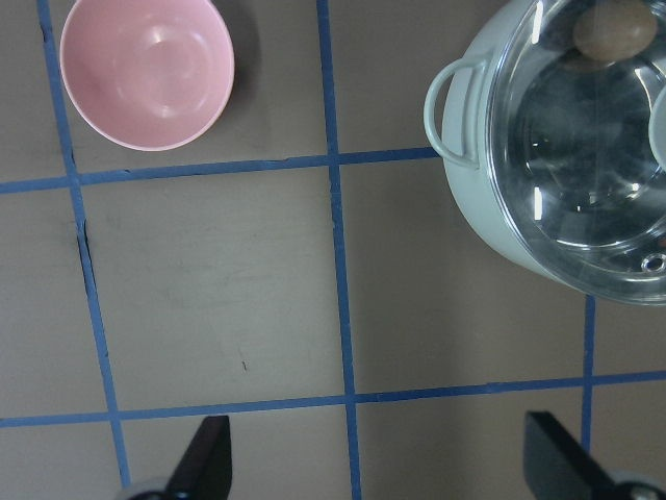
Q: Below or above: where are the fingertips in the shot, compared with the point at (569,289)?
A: In the shot, the fingertips are below the point at (569,289).
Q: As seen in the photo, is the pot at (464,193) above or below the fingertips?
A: In the photo, the pot at (464,193) is above the fingertips.
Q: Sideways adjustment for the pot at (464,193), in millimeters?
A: 87 millimeters right, more or less.
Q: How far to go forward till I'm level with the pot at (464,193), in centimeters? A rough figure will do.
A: About 22 centimeters along the axis.
